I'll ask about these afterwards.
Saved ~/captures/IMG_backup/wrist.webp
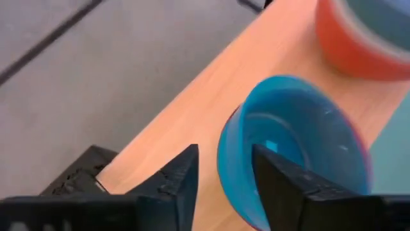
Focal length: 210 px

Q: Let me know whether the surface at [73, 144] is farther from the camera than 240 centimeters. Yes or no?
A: No.
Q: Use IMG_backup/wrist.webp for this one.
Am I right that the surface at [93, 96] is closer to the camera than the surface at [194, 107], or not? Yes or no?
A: No.
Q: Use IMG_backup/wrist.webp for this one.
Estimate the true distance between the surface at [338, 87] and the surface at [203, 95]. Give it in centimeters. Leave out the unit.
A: 16.1
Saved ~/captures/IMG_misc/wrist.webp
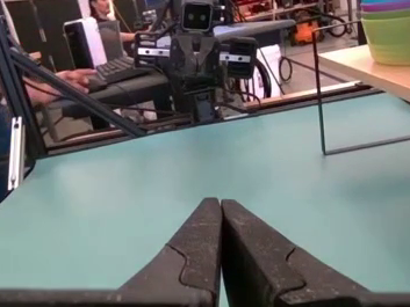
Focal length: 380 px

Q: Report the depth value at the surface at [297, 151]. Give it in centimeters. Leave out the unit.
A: 61.4
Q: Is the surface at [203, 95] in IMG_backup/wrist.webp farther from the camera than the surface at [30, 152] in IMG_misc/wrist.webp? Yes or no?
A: No.
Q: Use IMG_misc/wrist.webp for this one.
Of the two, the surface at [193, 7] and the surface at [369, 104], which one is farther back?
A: surface at [369, 104]
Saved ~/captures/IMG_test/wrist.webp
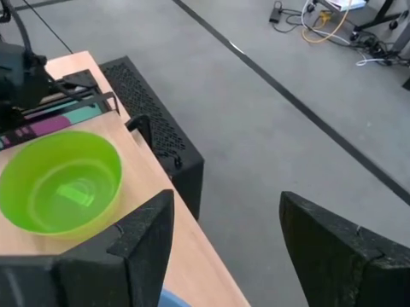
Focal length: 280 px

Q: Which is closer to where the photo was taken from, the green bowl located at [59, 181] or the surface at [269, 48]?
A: green bowl located at [59, 181]
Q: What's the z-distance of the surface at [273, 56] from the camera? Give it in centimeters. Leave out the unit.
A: 222.4
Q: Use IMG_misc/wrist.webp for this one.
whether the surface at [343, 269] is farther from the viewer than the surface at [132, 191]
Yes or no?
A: No.
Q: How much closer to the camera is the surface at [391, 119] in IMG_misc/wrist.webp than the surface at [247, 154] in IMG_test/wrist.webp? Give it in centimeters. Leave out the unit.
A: 93.4
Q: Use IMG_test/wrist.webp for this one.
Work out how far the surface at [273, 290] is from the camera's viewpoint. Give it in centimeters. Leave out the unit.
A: 117.7
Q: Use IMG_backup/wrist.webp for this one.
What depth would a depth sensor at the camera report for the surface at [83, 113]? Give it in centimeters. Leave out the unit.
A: 124.3
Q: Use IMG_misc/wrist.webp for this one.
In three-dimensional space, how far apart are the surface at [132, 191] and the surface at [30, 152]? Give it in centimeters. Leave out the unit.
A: 34.1
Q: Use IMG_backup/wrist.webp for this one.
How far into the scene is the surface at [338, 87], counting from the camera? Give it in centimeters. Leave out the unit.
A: 24.5
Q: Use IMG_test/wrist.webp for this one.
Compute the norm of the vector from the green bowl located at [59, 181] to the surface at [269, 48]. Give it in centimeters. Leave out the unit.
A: 227.9
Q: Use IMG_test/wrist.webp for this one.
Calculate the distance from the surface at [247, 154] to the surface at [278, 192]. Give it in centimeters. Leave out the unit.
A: 28.8
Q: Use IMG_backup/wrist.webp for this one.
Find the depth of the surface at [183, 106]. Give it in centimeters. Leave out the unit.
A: 23.6
